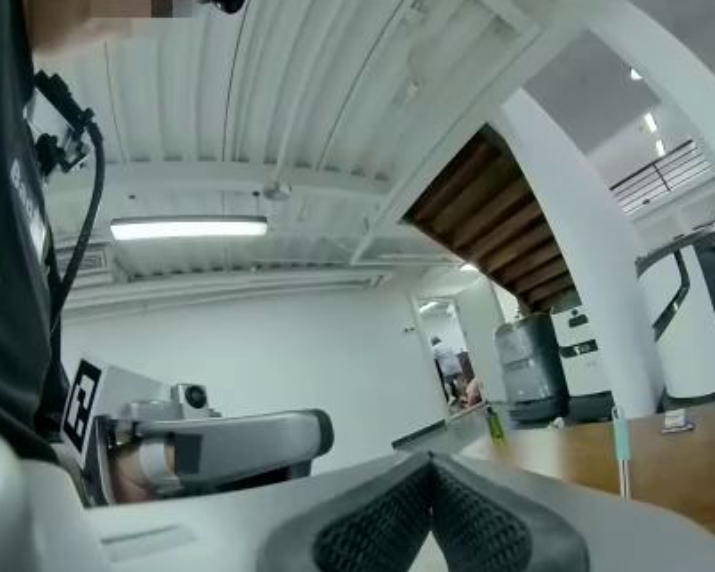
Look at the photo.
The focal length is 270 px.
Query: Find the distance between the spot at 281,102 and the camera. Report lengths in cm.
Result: 158.7 cm
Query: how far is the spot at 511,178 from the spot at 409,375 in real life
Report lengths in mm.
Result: 2740 mm
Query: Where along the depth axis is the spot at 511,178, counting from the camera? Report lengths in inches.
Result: 80.5 in
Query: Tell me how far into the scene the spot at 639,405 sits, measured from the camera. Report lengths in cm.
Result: 79.3 cm
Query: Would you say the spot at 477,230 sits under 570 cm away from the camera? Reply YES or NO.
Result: YES
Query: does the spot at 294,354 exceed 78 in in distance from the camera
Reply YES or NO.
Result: YES
